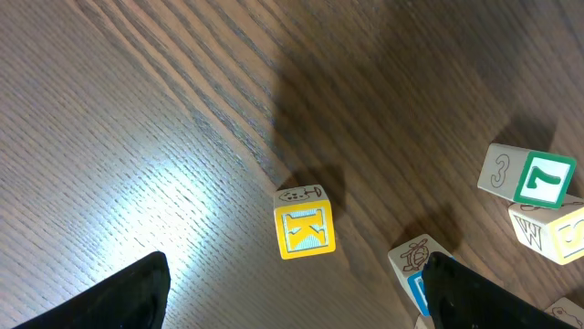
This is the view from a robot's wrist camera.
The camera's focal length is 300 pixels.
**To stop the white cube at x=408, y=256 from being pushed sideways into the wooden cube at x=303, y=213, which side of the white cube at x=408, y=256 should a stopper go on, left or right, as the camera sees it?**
left

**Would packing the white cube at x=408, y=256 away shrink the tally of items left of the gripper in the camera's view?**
no

